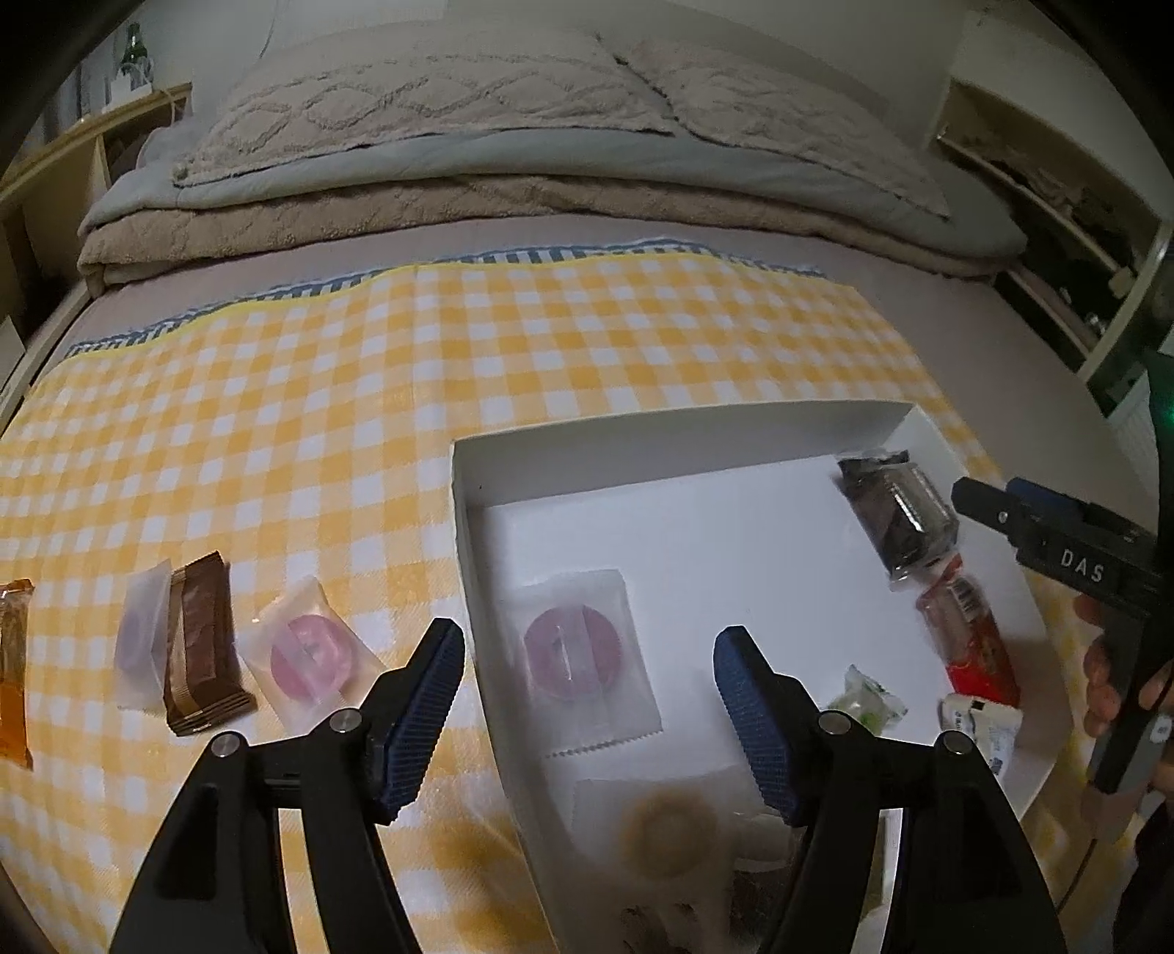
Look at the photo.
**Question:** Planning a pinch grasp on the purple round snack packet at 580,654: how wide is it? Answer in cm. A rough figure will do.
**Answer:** 5

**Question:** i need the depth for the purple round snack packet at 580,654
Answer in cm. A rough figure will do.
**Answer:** 18

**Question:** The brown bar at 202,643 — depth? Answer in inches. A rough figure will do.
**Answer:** 6

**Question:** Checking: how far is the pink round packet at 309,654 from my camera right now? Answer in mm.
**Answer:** 163

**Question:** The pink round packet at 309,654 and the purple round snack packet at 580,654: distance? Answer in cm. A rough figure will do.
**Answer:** 11

